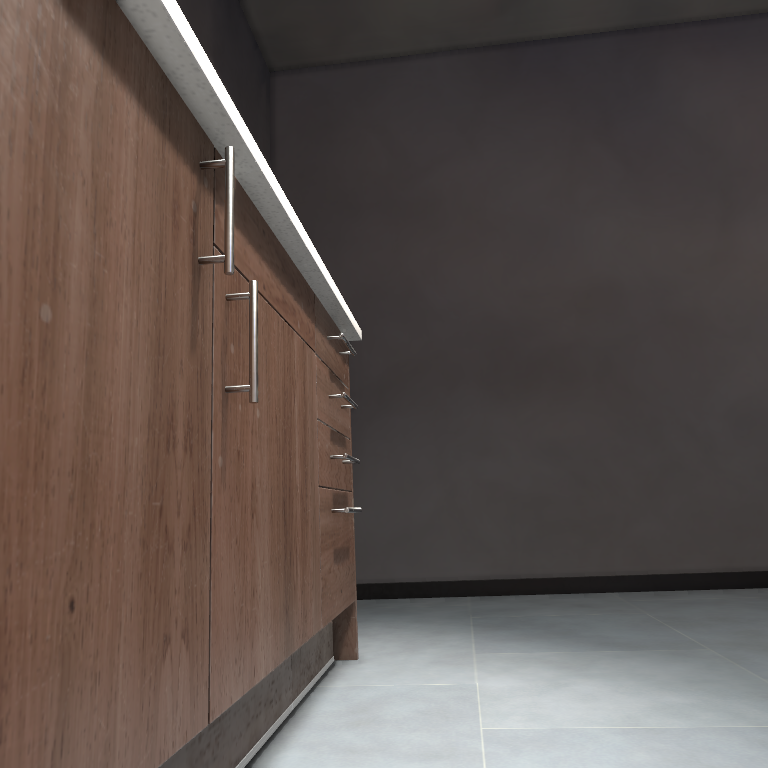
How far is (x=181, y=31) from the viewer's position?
2.222 ft

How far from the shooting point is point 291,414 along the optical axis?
3.892ft

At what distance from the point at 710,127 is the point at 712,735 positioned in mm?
2969

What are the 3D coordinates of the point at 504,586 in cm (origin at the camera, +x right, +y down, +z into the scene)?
(53.1, 89.3, 284.3)

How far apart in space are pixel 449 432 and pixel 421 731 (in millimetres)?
1931

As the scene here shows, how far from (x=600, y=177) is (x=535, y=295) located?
0.68m

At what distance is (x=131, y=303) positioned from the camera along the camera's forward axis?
2.017 feet

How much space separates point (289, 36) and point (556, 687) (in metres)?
3.16

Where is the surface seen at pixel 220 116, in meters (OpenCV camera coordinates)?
(-0.207, -0.338, 0.816)

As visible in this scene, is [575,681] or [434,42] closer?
[575,681]

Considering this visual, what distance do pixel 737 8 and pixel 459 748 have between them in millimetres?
3637

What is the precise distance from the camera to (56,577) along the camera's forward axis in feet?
1.56

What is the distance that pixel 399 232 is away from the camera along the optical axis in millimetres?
3232

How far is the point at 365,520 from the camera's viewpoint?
298.1 centimetres

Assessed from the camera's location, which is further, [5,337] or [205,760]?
[205,760]

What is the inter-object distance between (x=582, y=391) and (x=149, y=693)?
264.4 centimetres

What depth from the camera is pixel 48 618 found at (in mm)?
463

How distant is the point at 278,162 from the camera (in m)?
3.39

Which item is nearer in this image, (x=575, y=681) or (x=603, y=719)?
(x=603, y=719)

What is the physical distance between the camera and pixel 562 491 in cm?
290.2

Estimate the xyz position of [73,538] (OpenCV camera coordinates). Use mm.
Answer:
(-241, 120, 499)

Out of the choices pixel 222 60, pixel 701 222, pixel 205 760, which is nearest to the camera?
pixel 205 760

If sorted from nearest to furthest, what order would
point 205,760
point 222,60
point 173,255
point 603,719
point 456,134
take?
point 173,255
point 205,760
point 603,719
point 222,60
point 456,134
